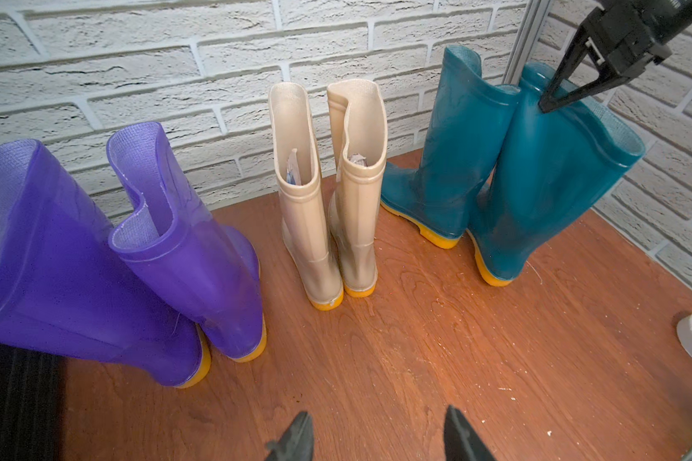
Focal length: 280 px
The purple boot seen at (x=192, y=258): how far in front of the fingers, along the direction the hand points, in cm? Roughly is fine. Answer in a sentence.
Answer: The remaining forward travel before the fingers are even with the purple boot seen at (x=192, y=258) is 14 cm.
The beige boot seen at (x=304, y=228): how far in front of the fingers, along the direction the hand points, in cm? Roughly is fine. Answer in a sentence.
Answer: The remaining forward travel before the fingers are even with the beige boot seen at (x=304, y=228) is 20 cm.
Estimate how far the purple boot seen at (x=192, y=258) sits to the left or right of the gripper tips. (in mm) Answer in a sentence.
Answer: The left-right offset of the purple boot seen at (x=192, y=258) with respect to the end effector is 149 mm to the left.
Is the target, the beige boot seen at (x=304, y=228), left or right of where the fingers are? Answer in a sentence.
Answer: Horizontally, the beige boot seen at (x=304, y=228) is offset from the gripper to the left.
